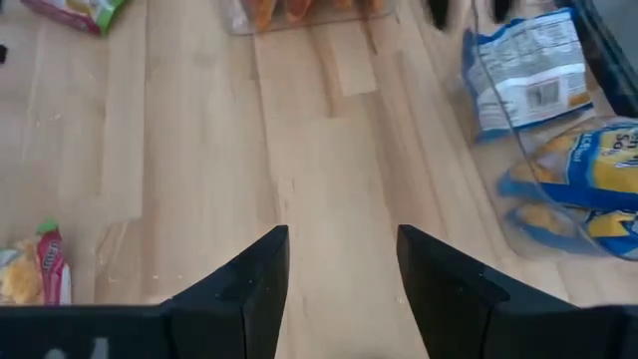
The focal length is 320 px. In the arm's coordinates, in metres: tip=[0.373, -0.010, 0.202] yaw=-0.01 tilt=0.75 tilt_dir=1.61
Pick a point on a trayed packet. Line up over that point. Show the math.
Trayed packet: pixel (530, 53)
Where the gripper would land: (337, 286)
Gap right in the picture ≈ 0.184 m
Gap up in the picture ≈ 0.202 m
Picture right, in the arm's axes = (cos(yaw), sin(yaw)) = (cos(-0.01), sin(-0.01)) = (1.000, -0.010)
Picture up, in the arm's axes = (-sin(yaw), cos(yaw)) = (0.010, 1.000)
Move = gap right × picture right + gap up × picture up = 0.184 × (1.000, -0.010) + 0.202 × (0.010, 1.000) = (0.186, 0.200) m
Goal = tip + move = (0.373, -0.010) + (0.186, 0.200) = (0.559, 0.190) m
Length of the move = √(0.186² + 0.200²) = 0.273 m
Already lined up (within 0.02 m)? 0.273 ≥ 0.02, so no
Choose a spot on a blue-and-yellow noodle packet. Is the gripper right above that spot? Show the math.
Blue-and-yellow noodle packet: pixel (550, 224)
Where the gripper would land: (337, 286)
Gap right in the picture ≈ 0.186 m
Gap up in the picture ≈ 0.048 m
Picture right, in the arm's axes = (cos(yaw), sin(yaw)) = (cos(-0.01), sin(-0.01)) = (1.000, -0.010)
Picture up, in the arm's axes = (-sin(yaw), cos(yaw)) = (0.010, 1.000)
Move = gap right × picture right + gap up × picture up = 0.186 × (1.000, -0.010) + 0.048 × (0.010, 1.000) = (0.186, 0.046) m
Goal = tip + move = (0.373, -0.010) + (0.186, 0.046) = (0.559, 0.036) m
Length of the move = √(0.186² + 0.046²) = 0.192 m
Lined up (within 0.02 m)? 0.192 ≥ 0.02, so no
